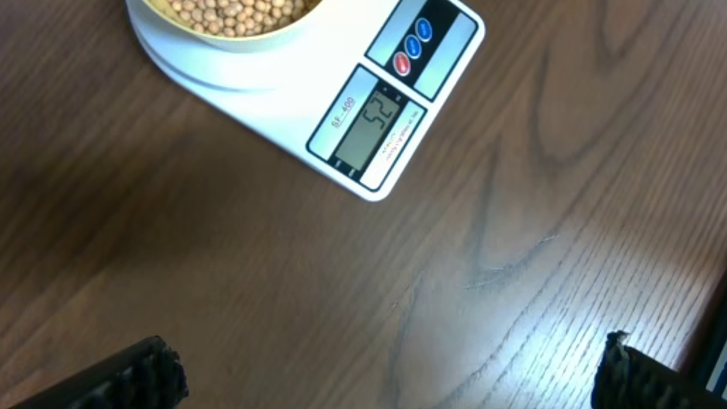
Q: Can you tell how far point (20, 148) is from the camera?
A: Approx. 12.2 inches
Q: What depth does the camera see point (715, 306) at?
A: Approx. 12.6 inches
Q: i need the depth for point (497, 184)
A: Approx. 12.7 inches
Q: Find the distance between point (177, 202) and point (715, 306).
A: Approx. 15.4 inches
Q: What's the distance from my viewpoint to point (177, 202)?
A: Approx. 12.3 inches
Q: Tell me the distance from the camera to point (133, 35).
A: Approx. 12.7 inches
Q: I'd like the distance from the camera to point (414, 133).
A: Approx. 12.1 inches
Q: Please tell me the depth of point (314, 217) as seen from the camera.
A: Approx. 12.4 inches
